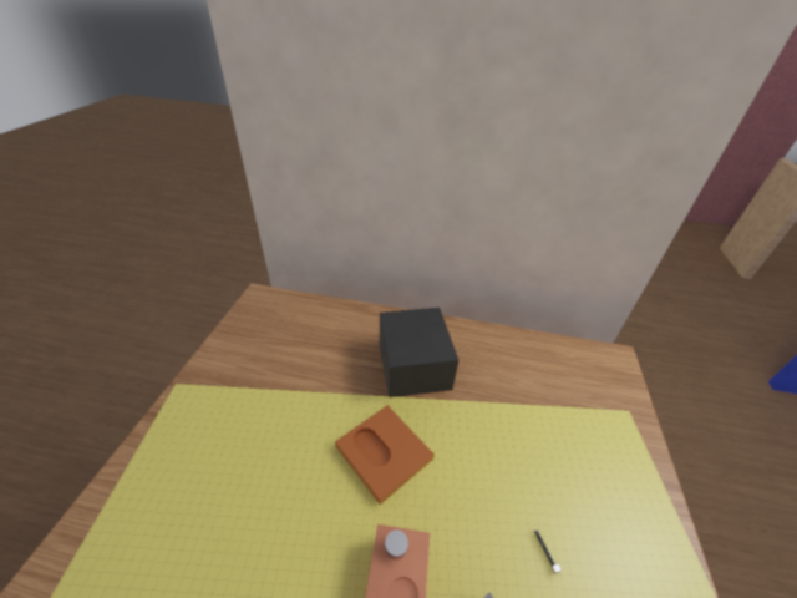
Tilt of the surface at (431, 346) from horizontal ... 0 deg
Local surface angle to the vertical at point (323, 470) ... 90 deg
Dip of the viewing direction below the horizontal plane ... 41 deg
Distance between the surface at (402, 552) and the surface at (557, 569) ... 17.3 cm
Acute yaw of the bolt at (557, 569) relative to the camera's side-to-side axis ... 73 deg
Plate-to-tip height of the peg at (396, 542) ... 1.4 cm
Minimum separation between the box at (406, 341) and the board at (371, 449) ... 2.1 cm
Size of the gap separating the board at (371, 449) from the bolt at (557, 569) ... 13.8 cm
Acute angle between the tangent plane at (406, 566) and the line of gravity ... 89 deg
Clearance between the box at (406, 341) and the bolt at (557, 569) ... 20.8 cm
